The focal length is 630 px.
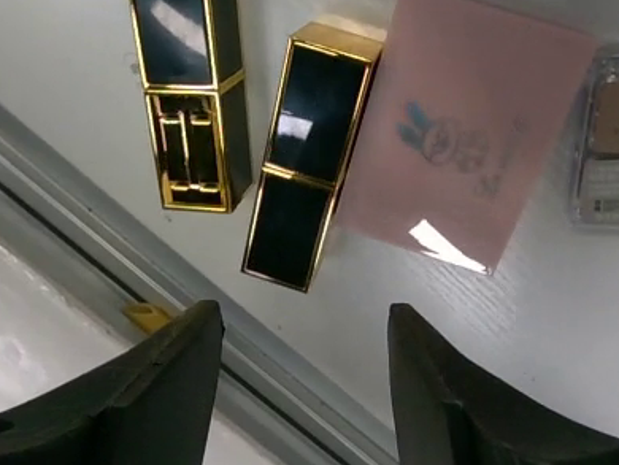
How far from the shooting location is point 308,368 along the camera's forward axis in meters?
0.232

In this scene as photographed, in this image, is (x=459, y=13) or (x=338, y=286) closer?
(x=459, y=13)

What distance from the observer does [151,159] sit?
0.207 metres

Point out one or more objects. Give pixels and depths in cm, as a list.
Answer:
- black-gold lipsticks (310, 154): 17.1 cm

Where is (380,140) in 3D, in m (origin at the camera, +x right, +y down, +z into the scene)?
(0.020, -0.026, 0.175)

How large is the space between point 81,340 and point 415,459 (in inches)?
6.87

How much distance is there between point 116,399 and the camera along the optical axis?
3.45 inches

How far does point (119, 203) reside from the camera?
0.219m

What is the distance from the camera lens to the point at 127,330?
238 mm

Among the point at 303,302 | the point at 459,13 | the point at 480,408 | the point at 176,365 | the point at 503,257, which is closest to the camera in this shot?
the point at 480,408

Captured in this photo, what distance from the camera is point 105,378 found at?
97 millimetres

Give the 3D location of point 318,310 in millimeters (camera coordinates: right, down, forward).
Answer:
(3, 27, 219)

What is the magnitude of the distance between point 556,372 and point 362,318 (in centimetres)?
6.8

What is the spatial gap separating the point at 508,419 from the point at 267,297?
14.9 centimetres

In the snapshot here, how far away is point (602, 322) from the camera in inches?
7.66

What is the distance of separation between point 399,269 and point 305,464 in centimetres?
10.1

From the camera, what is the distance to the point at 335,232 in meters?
0.203

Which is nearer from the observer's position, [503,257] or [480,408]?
[480,408]
